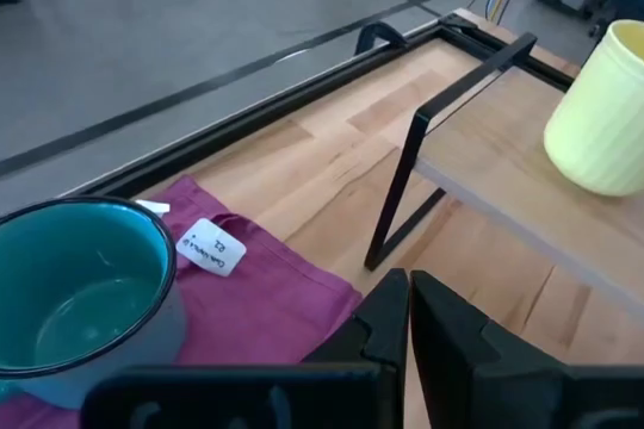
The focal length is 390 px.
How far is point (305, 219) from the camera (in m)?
0.414
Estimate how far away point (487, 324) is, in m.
0.072
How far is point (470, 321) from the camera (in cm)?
7.3
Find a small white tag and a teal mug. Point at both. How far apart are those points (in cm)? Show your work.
Small white tag: at (208, 244), depth ≈ 34.9 cm
Teal mug: at (88, 311), depth ≈ 30.2 cm
Offset in the image plane ≈ 9.0 cm
Depth offset = 34.9 - 30.2 = 4.7 cm
Total distance = √(offset in the image plane² + depth offset²) = √(9.0² + 4.7²) = 10.2 cm
